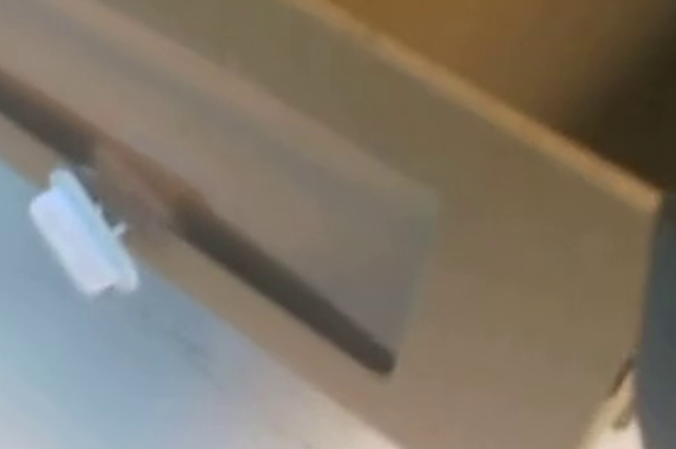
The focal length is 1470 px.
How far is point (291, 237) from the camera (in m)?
0.371
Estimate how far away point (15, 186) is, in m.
0.587
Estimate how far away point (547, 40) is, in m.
0.491
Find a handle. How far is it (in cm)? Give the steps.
Position in the image: (84, 240)
Edge pixels: (49, 182), (122, 292)
Size in the image = √((122 − 49)² + (292 − 182)²) = 132 px
Actual size ≈ 3.6 cm
Distance = focal length × actual size / size in the image = 1470 × 3.6 / 132 = 40.1 cm
